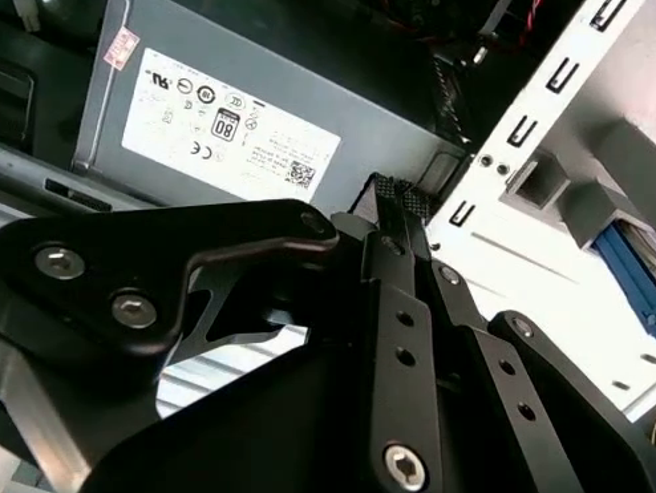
range to the disk located at (648, 295) - 29 centimetres
distant one of the spot at (106, 278), the spot at (284, 41) - The spot at (284, 41)
estimated depth of the spot at (441, 7) - 29 centimetres
farther of the spot at (453, 164) and the spot at (12, 259) - The spot at (453, 164)
true distance the disk located at (648, 295) to the spot at (441, 7) - 20 centimetres
depth at the spot at (48, 190) - 21 centimetres
